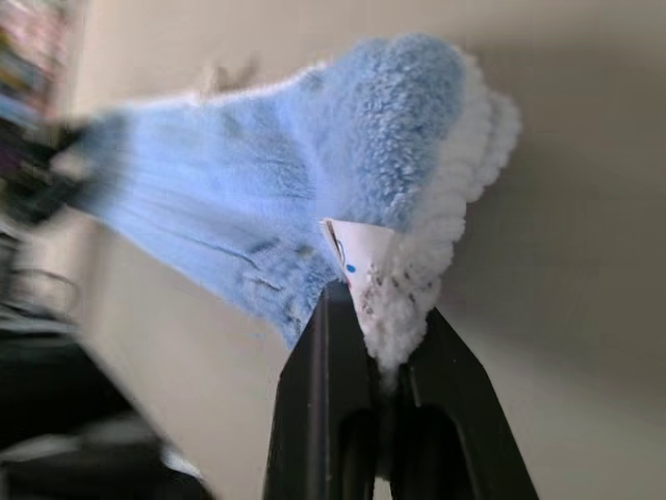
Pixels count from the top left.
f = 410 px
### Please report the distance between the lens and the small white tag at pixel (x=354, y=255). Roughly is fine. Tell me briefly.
Its depth is about 3in.

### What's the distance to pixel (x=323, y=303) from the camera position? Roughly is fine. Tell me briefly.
Around 3in.

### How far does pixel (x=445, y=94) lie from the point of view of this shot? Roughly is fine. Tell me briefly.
Looks like 3in.

